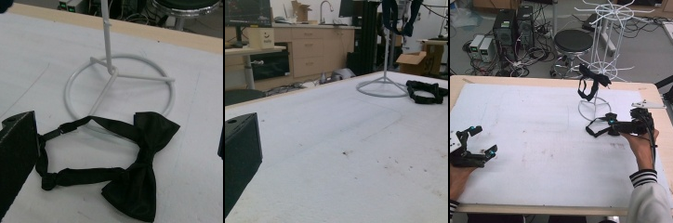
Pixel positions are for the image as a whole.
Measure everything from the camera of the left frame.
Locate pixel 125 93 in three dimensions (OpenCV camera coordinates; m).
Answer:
(0.017, -0.023, 0.252)

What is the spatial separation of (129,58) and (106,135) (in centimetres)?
13.1

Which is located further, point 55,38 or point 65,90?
point 55,38

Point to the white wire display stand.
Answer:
[113,71]

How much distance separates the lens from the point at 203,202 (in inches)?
6.73

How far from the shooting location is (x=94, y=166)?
194 mm

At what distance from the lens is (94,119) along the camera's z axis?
0.204 m

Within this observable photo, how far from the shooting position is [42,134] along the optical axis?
8.65 inches

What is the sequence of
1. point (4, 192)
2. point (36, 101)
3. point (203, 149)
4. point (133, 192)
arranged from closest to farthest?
point (4, 192) < point (133, 192) < point (203, 149) < point (36, 101)

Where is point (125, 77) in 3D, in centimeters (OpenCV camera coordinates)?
(1.8, -4.1, 24.7)

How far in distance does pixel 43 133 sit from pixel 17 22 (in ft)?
0.896

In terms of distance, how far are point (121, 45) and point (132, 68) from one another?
0.058 m

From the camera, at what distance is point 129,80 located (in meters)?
0.267

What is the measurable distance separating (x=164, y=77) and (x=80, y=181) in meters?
0.162

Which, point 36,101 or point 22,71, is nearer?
point 36,101

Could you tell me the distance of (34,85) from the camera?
0.269 m

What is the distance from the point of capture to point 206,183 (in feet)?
0.591

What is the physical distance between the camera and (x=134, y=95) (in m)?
0.250
